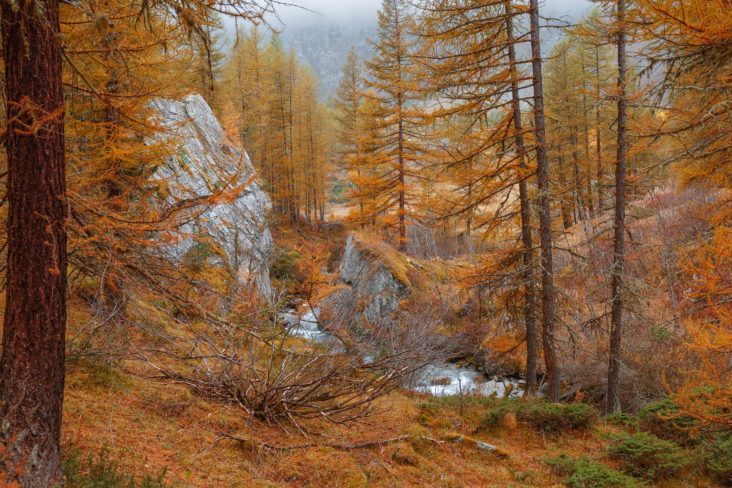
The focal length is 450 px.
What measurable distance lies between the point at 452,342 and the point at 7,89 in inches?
389

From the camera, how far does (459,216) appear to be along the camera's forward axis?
992cm

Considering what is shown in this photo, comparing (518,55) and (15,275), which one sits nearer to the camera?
(15,275)

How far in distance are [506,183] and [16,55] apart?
26.9 ft

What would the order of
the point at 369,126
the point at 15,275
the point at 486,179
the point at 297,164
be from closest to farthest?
1. the point at 15,275
2. the point at 486,179
3. the point at 369,126
4. the point at 297,164

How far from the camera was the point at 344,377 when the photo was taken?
5.81 m

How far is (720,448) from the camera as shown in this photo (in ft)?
18.6

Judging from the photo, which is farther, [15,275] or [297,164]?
[297,164]

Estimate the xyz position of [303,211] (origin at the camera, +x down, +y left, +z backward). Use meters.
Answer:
(-3.12, 6.21, -44.50)

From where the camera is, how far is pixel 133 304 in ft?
11.2

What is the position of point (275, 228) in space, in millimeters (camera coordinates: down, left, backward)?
(-1008, 6071, -30361)

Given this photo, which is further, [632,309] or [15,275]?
[632,309]

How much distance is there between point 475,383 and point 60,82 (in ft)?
38.9

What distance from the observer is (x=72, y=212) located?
306 cm

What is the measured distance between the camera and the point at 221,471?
13.8 ft

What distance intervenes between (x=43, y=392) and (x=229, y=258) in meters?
8.98

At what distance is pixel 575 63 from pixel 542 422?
89.8 feet

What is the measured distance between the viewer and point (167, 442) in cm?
442

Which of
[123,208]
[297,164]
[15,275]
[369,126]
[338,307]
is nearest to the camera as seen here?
[15,275]

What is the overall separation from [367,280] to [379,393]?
10.3 meters

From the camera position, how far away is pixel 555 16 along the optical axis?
8.45 metres

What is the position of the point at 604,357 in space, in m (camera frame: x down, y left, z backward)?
(2.79, -5.86, -11.08)

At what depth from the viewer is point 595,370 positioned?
11211 mm
